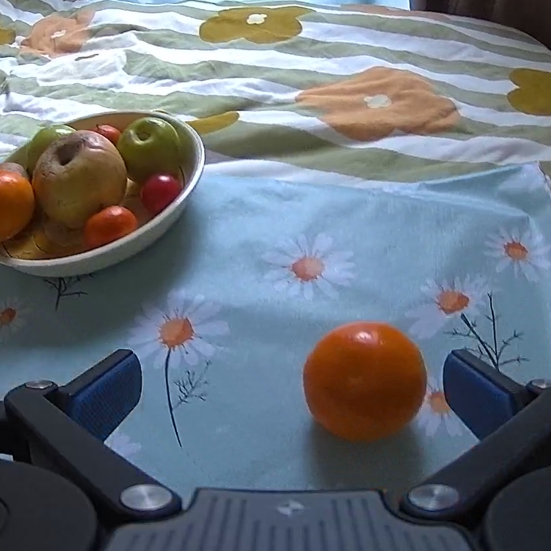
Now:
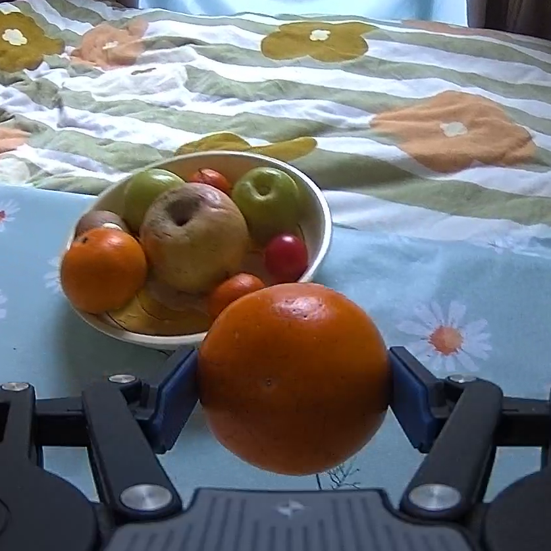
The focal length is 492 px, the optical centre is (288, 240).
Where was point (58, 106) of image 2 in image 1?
[6, 92]
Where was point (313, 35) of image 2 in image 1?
[250, 19]
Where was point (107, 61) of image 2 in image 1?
[54, 49]
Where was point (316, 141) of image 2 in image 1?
[240, 114]
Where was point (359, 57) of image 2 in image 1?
[292, 38]
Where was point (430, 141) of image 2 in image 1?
[352, 113]
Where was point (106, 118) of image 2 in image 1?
[48, 102]
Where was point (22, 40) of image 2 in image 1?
out of view
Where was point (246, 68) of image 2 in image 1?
[183, 51]
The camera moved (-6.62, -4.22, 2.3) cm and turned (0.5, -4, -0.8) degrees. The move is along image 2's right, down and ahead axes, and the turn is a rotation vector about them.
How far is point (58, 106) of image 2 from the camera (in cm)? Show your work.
Same point in image 1: (6, 92)
Lens distortion: too large to triangulate
Estimated depth ≈ 101.7 cm
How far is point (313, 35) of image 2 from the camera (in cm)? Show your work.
Same point in image 1: (250, 19)
Lens distortion: too large to triangulate
Estimated depth ≈ 109.4 cm
